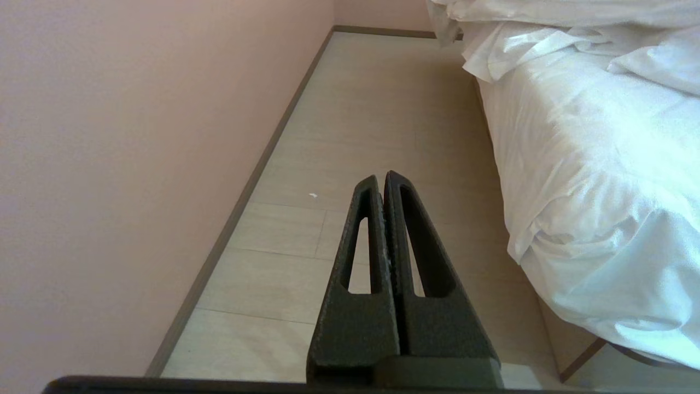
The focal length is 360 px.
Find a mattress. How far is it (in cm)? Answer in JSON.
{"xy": [594, 129], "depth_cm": 48.9}
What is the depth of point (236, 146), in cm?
100.7
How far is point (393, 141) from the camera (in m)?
1.37
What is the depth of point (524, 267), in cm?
58.6
